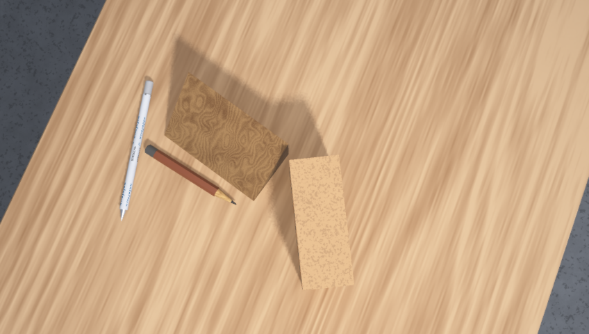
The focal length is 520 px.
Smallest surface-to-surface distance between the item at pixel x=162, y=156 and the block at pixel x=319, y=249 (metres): 0.06
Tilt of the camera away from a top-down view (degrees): 8
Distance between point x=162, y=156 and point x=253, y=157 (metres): 0.10
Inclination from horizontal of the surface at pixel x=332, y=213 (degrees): 0
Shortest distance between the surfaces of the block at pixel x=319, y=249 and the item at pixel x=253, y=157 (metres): 0.01
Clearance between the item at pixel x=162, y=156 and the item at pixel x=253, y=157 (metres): 0.01
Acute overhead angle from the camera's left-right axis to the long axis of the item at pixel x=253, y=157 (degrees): 36
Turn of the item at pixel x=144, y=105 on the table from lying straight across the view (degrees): 81
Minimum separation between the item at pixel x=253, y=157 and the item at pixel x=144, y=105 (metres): 0.02
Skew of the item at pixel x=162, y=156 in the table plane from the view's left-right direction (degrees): 32
